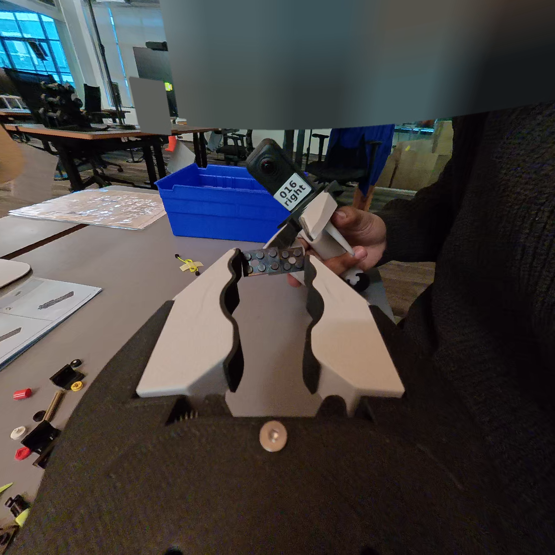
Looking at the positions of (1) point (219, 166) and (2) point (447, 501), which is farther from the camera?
(1) point (219, 166)

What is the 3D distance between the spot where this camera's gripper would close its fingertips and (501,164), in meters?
0.169

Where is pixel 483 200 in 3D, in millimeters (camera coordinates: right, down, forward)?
(158, -59, 178)

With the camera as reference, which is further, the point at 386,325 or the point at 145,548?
the point at 386,325

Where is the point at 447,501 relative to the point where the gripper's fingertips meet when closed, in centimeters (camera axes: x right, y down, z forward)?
(3.0, 5.4, -11.1)

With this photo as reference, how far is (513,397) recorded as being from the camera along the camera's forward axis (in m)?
0.166

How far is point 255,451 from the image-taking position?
1.88 inches

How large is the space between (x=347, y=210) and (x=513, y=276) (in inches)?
5.24

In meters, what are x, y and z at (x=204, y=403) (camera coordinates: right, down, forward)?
(-0.019, 0.033, 0.062)

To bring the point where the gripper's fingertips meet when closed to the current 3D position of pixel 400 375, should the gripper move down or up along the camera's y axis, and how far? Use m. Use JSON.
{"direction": "down", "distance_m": 0.042}

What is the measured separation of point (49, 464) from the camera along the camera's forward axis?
5.0cm

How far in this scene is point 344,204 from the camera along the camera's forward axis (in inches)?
107.07

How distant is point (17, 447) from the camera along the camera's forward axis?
6.70 inches

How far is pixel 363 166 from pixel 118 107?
10.366 ft

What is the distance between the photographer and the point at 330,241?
0.252 meters

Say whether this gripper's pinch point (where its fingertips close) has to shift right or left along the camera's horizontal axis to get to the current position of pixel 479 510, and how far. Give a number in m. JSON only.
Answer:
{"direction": "right", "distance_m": 0.038}

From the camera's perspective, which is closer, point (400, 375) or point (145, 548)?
point (145, 548)

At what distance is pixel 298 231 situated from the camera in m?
0.261

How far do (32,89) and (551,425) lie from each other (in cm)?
335.4

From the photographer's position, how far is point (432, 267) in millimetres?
1853

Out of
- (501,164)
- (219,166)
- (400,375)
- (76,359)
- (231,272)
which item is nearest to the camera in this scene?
(400,375)

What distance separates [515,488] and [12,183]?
288.5cm

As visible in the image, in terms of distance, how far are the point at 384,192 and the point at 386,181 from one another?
0.325m

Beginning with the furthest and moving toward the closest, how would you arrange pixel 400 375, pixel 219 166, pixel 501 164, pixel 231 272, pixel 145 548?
pixel 219 166, pixel 501 164, pixel 231 272, pixel 400 375, pixel 145 548

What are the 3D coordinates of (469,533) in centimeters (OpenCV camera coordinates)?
(3.2, 4.2, 3.8)

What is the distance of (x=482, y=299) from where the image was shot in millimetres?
188

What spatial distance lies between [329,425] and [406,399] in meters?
0.024
